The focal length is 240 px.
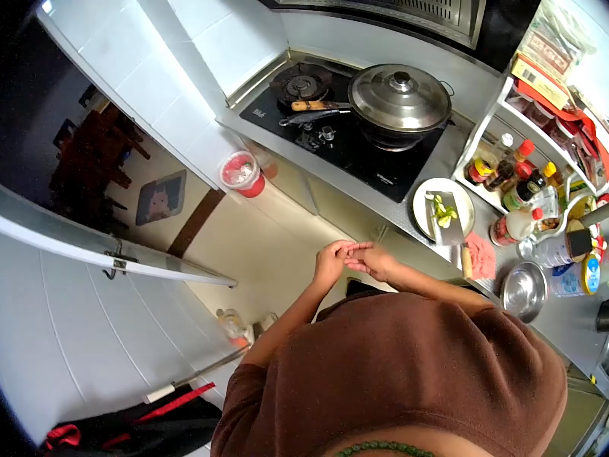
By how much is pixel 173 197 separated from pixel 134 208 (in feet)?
2.338

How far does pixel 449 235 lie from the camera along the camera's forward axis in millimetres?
556

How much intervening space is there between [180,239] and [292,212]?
1007 millimetres

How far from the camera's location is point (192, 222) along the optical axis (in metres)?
1.782

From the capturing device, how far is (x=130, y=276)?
117.7cm

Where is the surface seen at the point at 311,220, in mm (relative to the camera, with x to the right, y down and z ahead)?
(46, -53, 1544)

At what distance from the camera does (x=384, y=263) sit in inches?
17.46

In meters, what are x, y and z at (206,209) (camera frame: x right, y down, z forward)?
(-0.799, -0.152, 1.798)

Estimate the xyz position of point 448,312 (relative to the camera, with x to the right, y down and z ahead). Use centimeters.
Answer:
(17.6, 10.4, 23.6)

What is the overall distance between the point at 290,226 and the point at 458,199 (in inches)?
45.59

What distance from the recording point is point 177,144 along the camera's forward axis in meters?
1.197

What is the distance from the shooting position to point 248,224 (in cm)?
173.0

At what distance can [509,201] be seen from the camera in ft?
1.698

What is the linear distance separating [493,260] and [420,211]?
0.966 feet

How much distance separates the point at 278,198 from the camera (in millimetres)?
1627

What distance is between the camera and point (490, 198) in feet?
1.905

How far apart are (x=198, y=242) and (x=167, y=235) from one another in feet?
1.073
